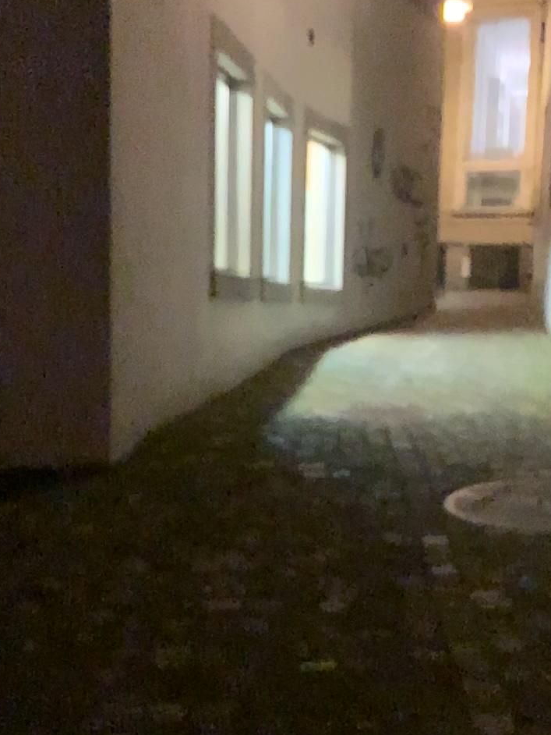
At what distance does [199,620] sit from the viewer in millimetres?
3387

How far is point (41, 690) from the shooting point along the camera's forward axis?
2.93 m

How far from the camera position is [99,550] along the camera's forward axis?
13.4 ft

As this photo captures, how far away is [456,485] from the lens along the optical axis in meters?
4.76

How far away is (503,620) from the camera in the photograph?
10.8ft
